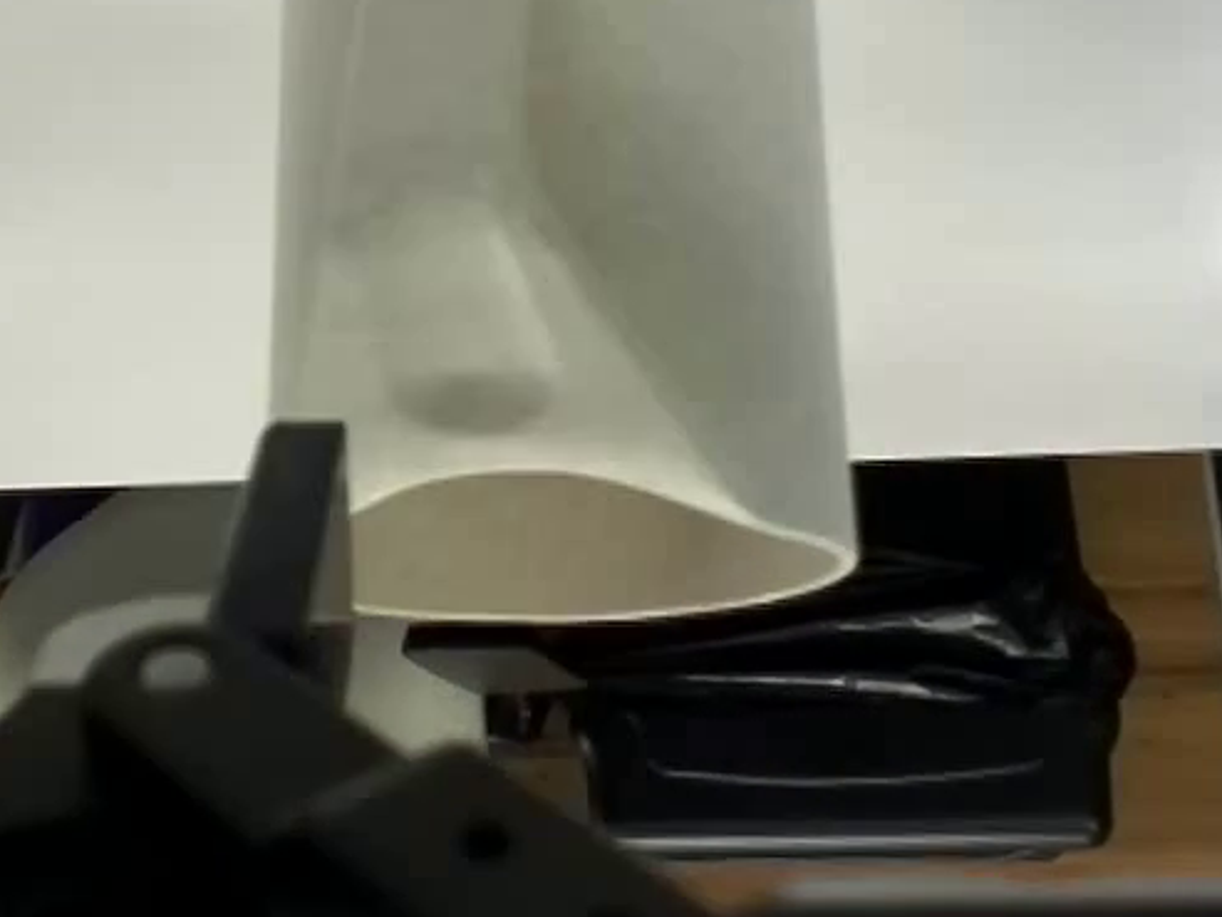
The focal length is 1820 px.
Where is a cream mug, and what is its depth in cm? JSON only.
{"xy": [611, 149], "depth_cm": 20.5}
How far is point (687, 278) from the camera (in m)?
0.208
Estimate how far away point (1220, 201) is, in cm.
39.9
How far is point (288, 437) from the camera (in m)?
0.151
